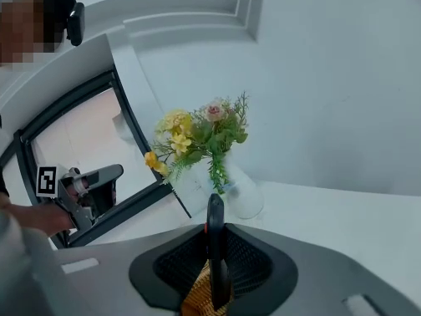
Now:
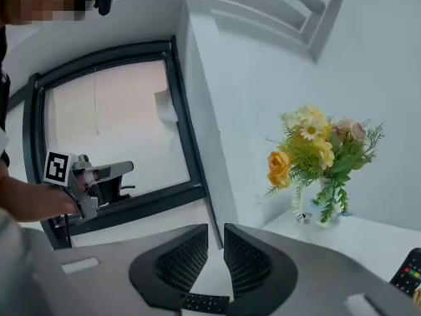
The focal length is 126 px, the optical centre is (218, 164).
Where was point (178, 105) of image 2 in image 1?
[130, 122]
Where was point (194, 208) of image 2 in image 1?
[168, 203]
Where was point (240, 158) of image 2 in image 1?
hidden
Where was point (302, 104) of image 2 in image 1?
[238, 86]
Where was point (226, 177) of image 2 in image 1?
hidden
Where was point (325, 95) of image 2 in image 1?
[271, 68]
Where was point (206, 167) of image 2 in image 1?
hidden
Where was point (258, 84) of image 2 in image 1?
[181, 86]
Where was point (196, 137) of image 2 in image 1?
[149, 145]
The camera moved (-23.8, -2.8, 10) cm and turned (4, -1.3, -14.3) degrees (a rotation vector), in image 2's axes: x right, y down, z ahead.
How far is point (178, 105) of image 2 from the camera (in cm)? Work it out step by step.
In image 1: (130, 122)
Lens distortion: too large to triangulate
Depth by eye ≈ 57.7 cm
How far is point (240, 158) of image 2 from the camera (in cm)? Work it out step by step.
In image 1: hidden, so can't triangulate
Depth by eye ≈ 38.8 cm
